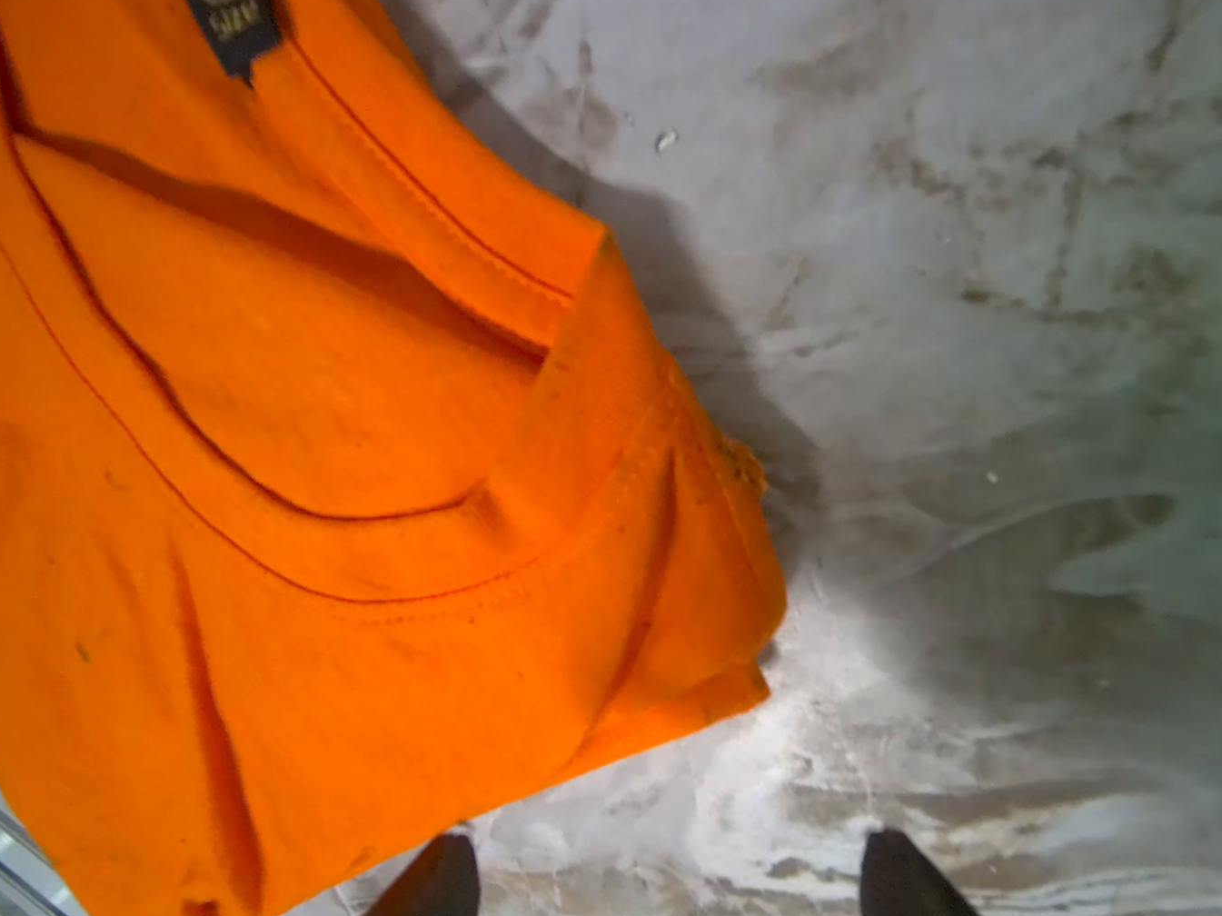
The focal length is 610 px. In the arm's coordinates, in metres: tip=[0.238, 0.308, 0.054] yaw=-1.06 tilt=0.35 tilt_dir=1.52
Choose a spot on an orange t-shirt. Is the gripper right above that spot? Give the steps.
Orange t-shirt: at (282, 479)
Going straight down, the gripper lands at: (729, 718)
Gap right in the picture ≈ -0.088 m
Gap up in the picture ≈ 0.047 m
Picture right, in the arm's axes = (cos(yaw), sin(yaw)) = (cos(-1.06), sin(-1.06)) = (0.489, -0.872)
Picture up, in the arm's axes = (-sin(yaw), cos(yaw)) = (0.872, 0.489)
Move = gap right · picture right + gap up · picture up = -0.088 · (0.489, -0.872) + 0.047 · (0.872, 0.489) = (-0.002, 0.100) m
Target = tip + move = (0.238, 0.308) + (-0.002, 0.100) = (0.236, 0.408) m
Distance to move = √((-0.002)² + 0.100²) = 0.100 m
Lined up (within 0.02 m)? 0.100 ≥ 0.02, so no
